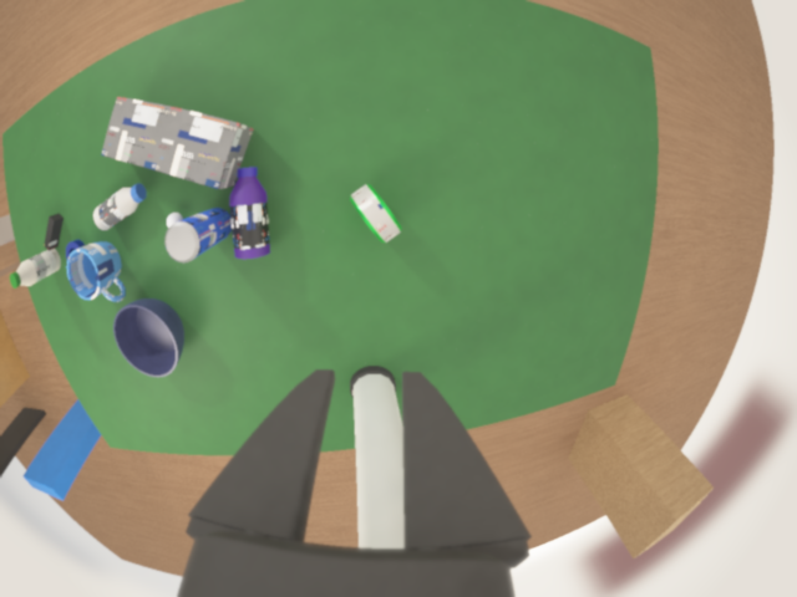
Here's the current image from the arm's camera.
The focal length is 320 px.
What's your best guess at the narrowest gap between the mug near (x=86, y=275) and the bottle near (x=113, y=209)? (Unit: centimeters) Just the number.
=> 2.9
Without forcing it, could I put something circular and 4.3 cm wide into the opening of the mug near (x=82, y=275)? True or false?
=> true
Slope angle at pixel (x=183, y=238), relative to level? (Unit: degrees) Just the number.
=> 0
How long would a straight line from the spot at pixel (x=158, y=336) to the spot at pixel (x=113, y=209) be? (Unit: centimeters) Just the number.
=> 25.9
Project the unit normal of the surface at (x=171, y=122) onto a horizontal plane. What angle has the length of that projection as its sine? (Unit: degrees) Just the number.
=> 0
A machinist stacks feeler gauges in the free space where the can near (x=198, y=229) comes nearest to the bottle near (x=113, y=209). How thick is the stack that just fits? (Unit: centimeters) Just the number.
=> 11.7
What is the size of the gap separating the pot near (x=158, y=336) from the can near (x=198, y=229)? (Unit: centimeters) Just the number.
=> 14.8
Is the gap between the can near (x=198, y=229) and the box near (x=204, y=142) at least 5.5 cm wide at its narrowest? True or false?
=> false
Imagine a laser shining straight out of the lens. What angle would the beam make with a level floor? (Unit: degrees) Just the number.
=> 65
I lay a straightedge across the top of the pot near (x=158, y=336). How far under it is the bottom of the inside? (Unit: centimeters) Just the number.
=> 6.1
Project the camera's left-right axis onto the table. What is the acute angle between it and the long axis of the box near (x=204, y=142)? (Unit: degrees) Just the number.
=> 23
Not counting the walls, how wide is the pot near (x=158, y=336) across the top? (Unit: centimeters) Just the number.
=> 14.1
